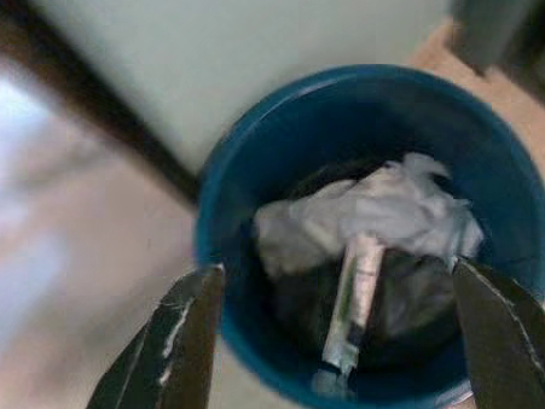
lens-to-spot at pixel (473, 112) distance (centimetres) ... 46.7
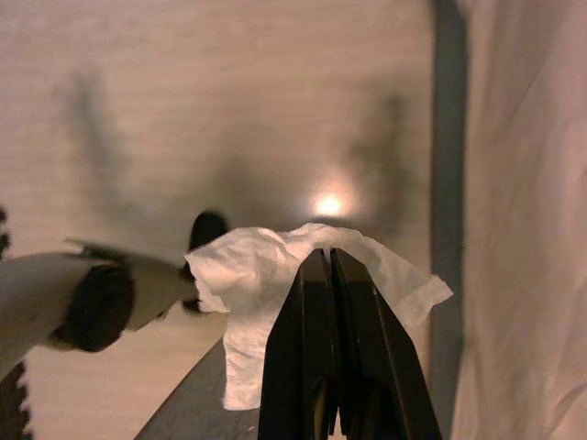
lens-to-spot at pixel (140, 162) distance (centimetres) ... 67.3
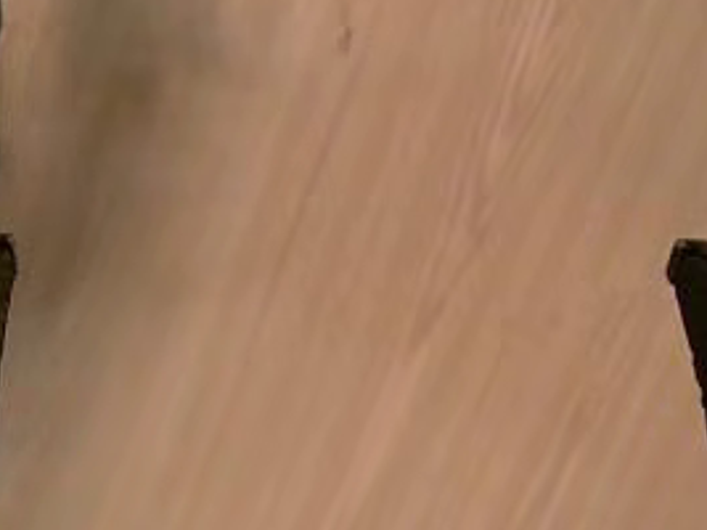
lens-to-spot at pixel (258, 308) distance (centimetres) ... 65.5
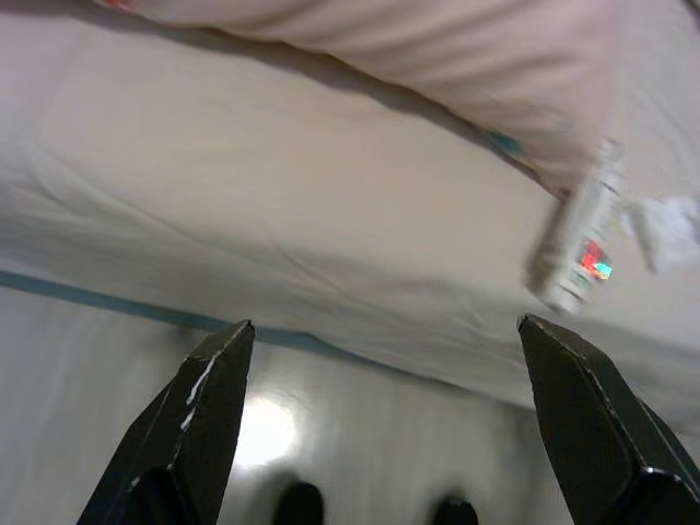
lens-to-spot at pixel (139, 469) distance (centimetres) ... 6.5
